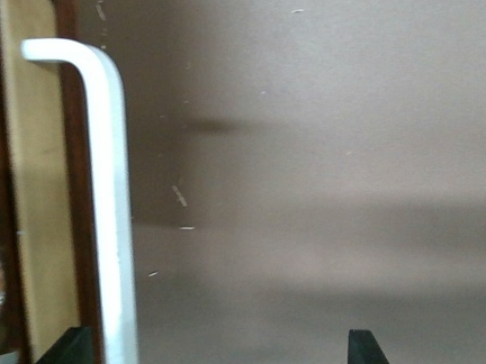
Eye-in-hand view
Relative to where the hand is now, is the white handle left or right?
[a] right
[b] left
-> b
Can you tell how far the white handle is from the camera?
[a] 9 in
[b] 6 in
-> b
